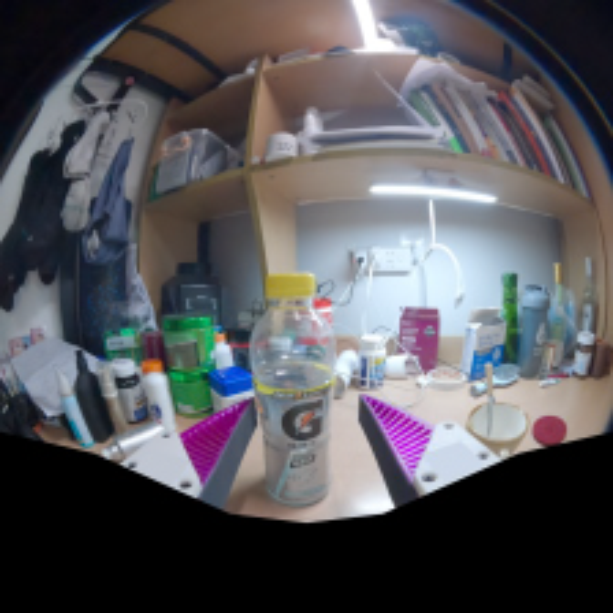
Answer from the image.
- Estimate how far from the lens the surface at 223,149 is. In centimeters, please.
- 51.6 cm
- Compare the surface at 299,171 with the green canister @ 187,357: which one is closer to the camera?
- the green canister @ 187,357
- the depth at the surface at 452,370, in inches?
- 20.3 in
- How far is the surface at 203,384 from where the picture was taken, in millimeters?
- 357 mm
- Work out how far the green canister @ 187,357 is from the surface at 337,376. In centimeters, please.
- 27.8 cm
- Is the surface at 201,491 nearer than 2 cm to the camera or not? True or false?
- false
